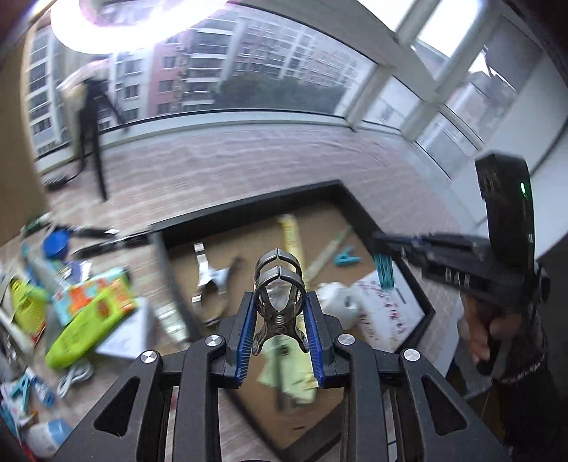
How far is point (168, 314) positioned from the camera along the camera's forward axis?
0.721 feet

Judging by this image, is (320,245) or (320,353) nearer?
(320,353)

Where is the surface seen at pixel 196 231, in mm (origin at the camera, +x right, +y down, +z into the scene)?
(-111, -14, 271)

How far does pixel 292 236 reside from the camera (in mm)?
332

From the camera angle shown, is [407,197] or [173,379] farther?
[407,197]

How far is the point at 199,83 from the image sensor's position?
14.43 inches

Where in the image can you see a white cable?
[74,377]

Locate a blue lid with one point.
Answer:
(56, 245)

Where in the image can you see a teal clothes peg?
[385,272]

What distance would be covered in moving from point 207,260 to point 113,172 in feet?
0.82

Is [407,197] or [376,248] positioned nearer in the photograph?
[376,248]

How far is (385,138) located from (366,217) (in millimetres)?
806

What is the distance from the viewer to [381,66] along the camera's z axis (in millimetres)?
543

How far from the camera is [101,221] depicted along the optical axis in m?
0.24

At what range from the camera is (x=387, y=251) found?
18.1cm

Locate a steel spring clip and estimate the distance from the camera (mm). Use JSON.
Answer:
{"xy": [278, 284], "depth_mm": 107}

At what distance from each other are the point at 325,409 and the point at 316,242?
0.26m

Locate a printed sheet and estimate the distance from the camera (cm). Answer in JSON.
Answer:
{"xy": [387, 306], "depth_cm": 29.4}

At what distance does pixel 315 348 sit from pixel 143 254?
26.1 cm

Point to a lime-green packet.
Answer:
(88, 331)

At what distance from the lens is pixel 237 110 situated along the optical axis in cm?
49.3

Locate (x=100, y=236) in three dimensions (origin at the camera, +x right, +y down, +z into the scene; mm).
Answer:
(-252, -7, 229)

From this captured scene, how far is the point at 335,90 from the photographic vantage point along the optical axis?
607 mm
